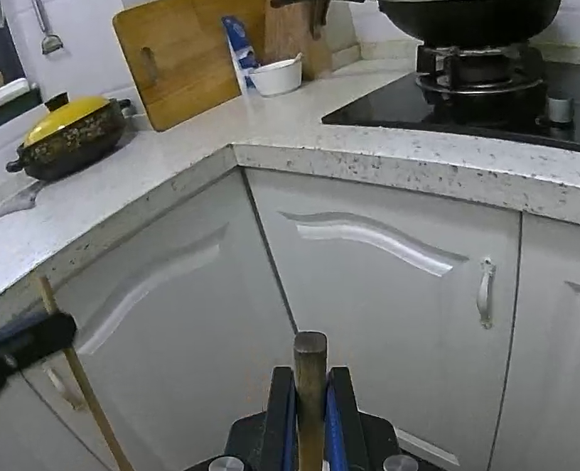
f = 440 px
What's the distance from my viewpoint to the darker chopstick @ (311, 448)? Answer: ~4.8 in
Distance from camera: which is greater, the point at (67, 216) or the point at (362, 10)? Answer: the point at (362, 10)
Find the distance between the point at (52, 188) and the camera. Answer: ~31.0 in
what depth is the point at (409, 320) at Answer: ~25.0 in
Let me know the depth of the point at (578, 327). Answer: ~16.7 in
Given the point at (363, 198) and the point at (352, 78), return the one farther from the camera. Answer: the point at (352, 78)
